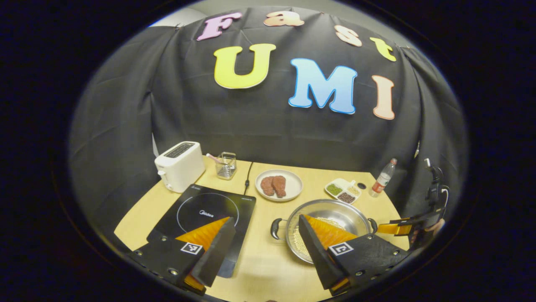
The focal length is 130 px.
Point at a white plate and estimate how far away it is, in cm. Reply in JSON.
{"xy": [293, 185], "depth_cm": 62.4}
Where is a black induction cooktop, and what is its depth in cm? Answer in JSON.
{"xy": [205, 204], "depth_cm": 40.8}
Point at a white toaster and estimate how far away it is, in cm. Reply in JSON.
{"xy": [179, 162], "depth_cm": 46.2}
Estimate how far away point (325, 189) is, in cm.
60.9
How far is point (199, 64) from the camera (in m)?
0.56
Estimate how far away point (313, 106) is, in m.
0.65
